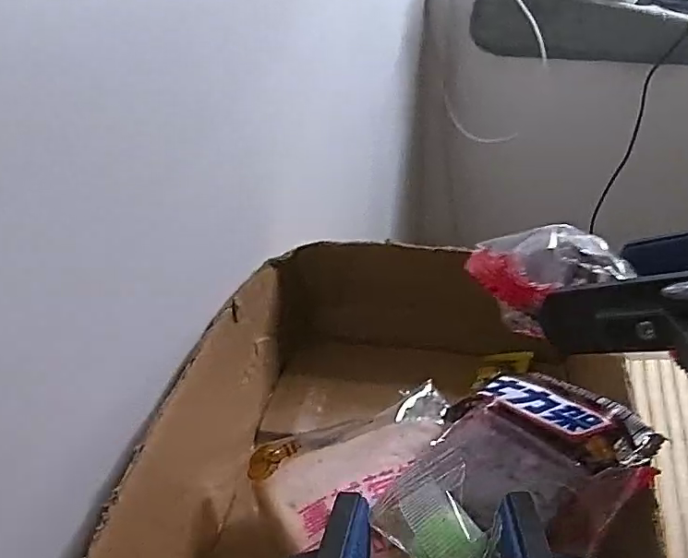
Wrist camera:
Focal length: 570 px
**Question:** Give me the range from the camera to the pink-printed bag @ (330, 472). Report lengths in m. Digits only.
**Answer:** 0.194

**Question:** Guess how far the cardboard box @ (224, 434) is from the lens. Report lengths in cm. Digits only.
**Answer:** 23.6

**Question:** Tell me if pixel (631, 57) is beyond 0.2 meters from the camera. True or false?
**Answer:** true

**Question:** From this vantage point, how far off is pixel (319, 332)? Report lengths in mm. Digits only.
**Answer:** 322

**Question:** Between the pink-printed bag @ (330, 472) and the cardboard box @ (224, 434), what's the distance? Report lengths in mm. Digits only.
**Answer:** 63

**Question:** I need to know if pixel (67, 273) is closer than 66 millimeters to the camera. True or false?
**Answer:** false

